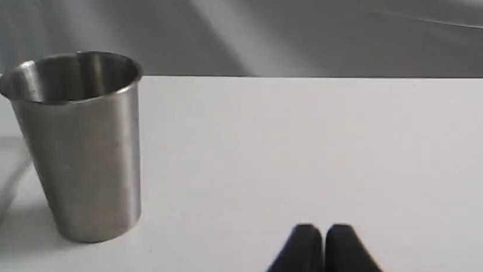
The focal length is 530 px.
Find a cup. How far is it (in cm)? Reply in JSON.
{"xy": [80, 147], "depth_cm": 33.9}
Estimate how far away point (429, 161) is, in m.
0.521
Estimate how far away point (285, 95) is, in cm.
62.9
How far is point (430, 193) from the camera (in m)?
0.475
